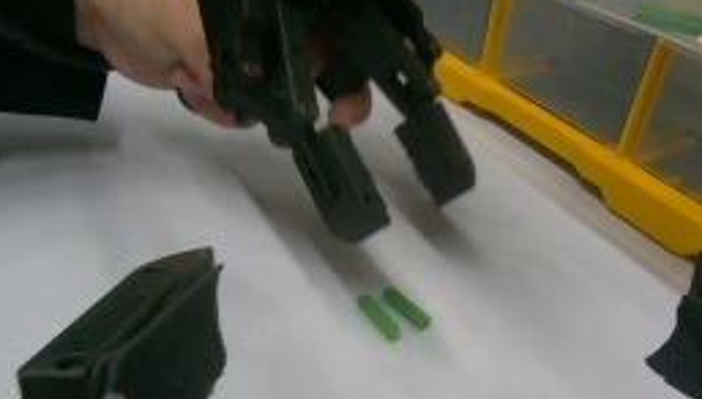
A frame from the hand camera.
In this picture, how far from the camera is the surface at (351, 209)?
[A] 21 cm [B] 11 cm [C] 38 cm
A
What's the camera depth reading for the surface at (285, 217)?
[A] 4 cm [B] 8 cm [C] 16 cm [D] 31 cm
D
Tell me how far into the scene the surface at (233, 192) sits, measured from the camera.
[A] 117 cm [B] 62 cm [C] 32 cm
C
